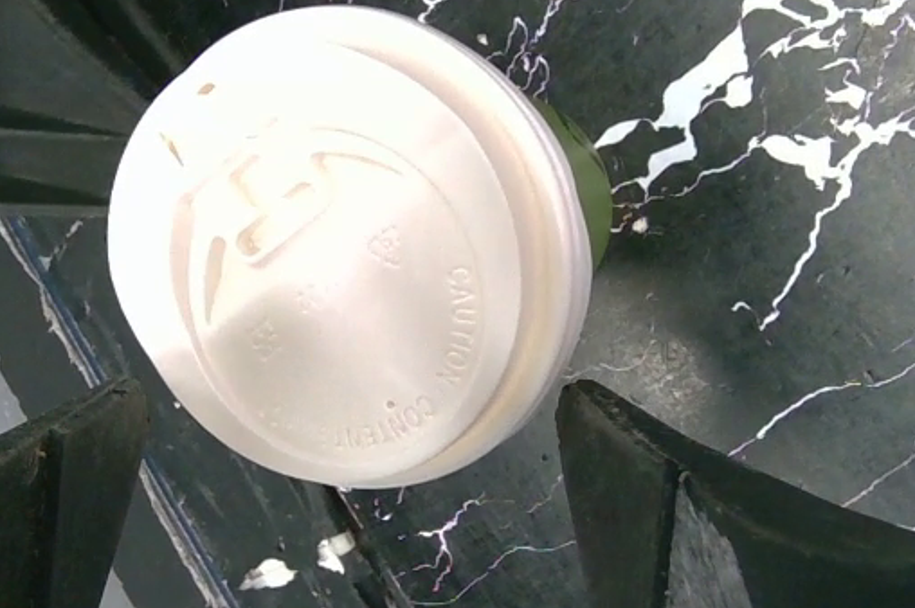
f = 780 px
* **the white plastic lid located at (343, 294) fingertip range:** 2.5 cm.
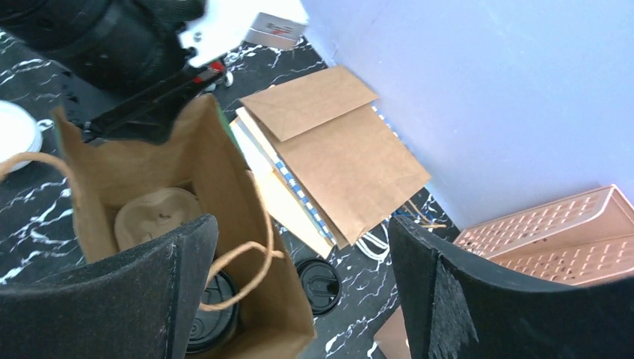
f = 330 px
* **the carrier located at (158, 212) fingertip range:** 28.9 cm.
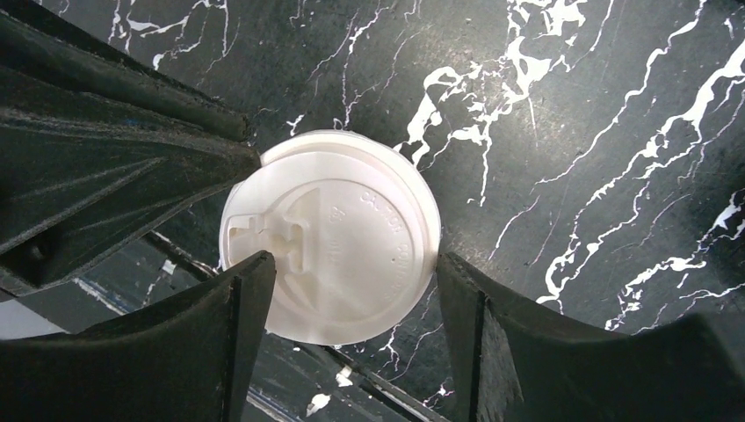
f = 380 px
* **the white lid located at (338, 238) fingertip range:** 1.1 cm.
